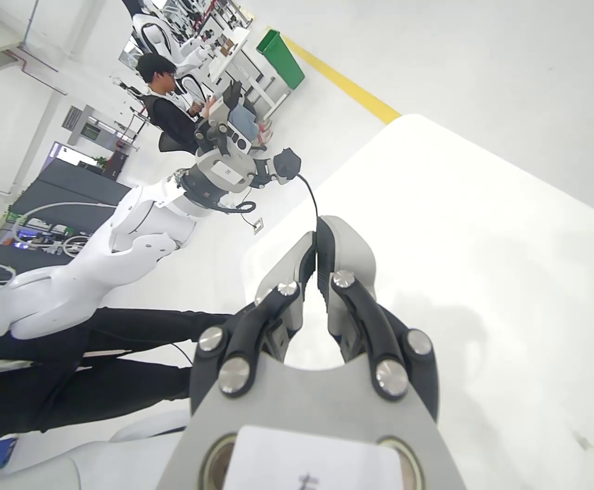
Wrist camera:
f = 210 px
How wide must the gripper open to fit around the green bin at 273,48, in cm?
My estimate is 21.1 centimetres.
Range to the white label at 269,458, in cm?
It's 4.4 centimetres away.
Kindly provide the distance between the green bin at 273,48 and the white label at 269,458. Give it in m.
That's roughly 2.658 metres.
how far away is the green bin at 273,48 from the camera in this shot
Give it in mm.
1980 millimetres.
